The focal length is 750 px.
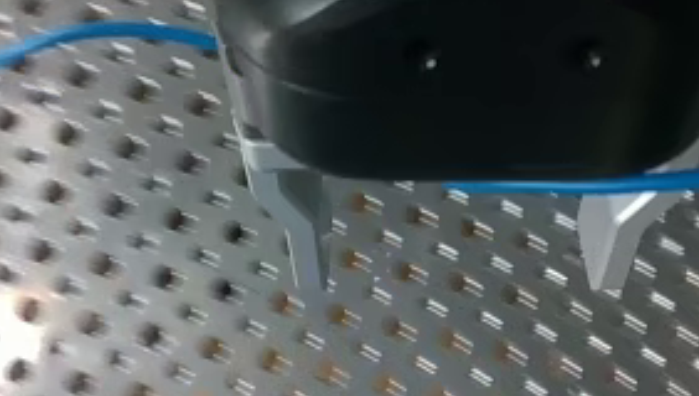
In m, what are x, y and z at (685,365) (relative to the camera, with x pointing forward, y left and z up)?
(0.260, -0.120, -0.060)

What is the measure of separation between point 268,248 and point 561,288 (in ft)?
0.343

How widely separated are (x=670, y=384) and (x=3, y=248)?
0.767ft

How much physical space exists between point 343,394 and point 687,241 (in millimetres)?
136

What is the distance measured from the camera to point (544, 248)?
265 millimetres

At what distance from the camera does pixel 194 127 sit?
264 millimetres

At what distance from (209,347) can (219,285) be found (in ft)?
0.070

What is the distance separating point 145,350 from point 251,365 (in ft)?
0.117

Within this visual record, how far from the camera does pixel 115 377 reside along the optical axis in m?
0.255

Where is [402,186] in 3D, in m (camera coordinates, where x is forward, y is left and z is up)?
(0.266, -0.019, 0.004)

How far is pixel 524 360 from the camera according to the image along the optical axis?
26.0cm

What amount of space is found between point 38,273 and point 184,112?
0.072 meters

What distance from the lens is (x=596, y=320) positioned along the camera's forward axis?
0.860 ft

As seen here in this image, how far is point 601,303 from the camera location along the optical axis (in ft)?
0.863

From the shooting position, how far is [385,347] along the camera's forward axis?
0.259 metres

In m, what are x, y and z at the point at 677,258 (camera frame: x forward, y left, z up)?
(0.266, -0.119, -0.022)

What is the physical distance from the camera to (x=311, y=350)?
258mm

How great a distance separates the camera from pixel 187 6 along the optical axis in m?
0.269
